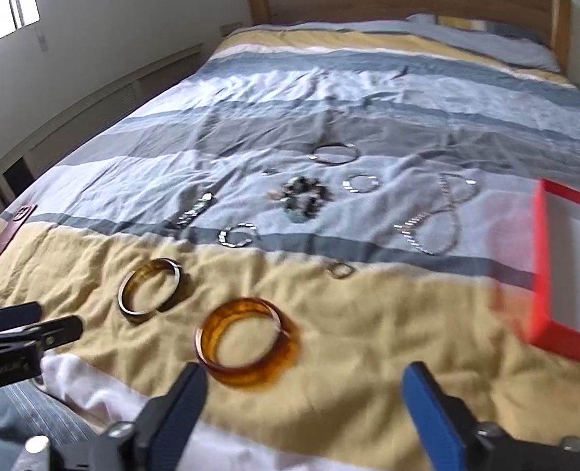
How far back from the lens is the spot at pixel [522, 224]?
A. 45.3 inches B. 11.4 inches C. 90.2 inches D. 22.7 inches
B.
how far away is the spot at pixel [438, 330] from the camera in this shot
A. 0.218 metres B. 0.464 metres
A.
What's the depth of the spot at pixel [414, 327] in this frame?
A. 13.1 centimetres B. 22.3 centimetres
B.
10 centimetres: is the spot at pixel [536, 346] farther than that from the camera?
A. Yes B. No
A.
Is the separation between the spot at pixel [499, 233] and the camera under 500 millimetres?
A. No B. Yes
B.
